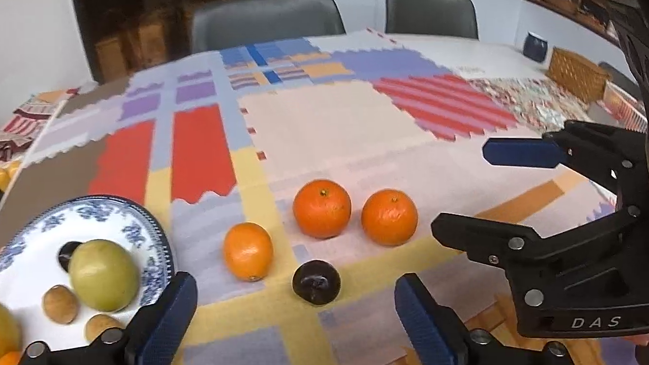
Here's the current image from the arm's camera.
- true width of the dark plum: 2.8 centimeters.
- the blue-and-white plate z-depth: 20.5 centimeters.
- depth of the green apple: 14.7 centimeters.
